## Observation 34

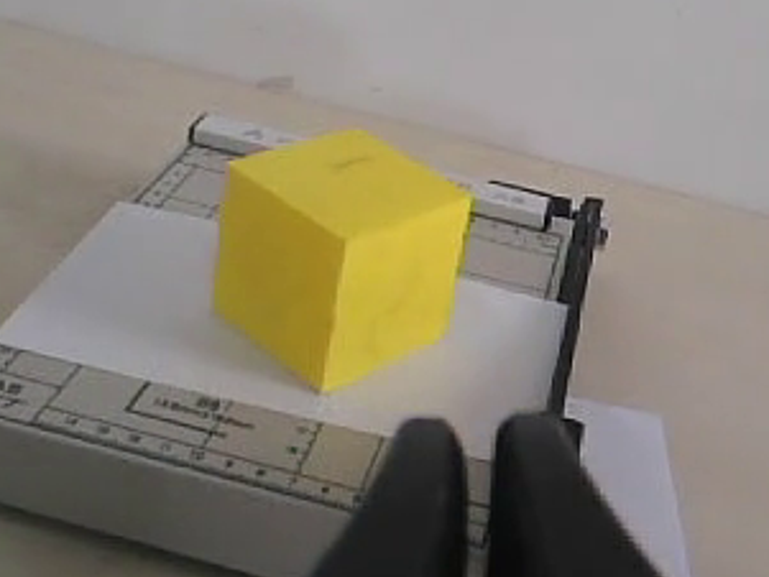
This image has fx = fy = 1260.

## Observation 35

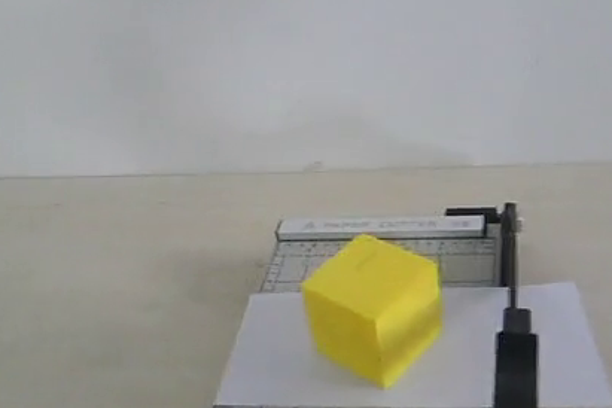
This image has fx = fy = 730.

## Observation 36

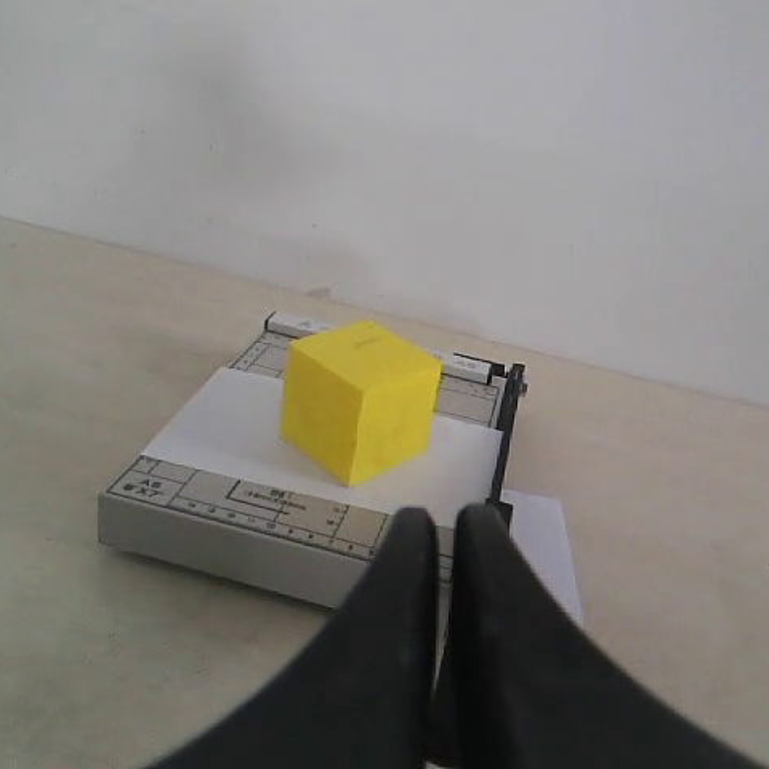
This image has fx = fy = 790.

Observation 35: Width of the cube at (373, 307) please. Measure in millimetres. ~93 mm
